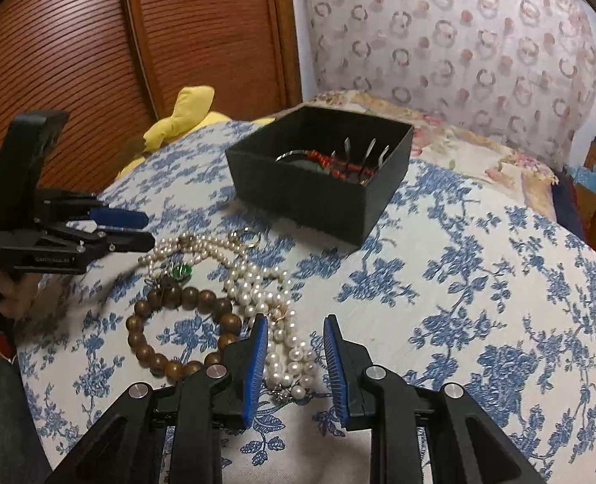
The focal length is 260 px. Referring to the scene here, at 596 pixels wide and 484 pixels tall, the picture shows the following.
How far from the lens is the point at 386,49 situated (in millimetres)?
1467

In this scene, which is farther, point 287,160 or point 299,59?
point 299,59

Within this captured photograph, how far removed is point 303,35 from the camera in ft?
5.511

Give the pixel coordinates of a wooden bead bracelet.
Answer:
[179,333]

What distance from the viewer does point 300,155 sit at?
10.21 inches

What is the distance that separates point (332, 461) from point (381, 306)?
0.098 meters

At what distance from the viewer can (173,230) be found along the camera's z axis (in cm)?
23.0

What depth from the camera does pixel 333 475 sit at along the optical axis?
0.291 ft

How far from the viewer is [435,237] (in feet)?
0.622

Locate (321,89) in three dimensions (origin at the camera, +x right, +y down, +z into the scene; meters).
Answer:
(0.211, -1.370, 2.029)

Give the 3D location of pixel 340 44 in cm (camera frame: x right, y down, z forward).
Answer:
(34.0, -160.5, 163.2)

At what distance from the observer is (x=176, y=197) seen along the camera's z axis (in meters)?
0.269

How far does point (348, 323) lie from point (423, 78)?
2.037m

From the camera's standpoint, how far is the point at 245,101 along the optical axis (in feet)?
3.468

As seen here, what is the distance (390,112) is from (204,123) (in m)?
0.953

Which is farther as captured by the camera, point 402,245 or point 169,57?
point 169,57

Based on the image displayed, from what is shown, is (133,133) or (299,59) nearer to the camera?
(133,133)

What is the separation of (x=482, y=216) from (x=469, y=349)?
0.455 ft
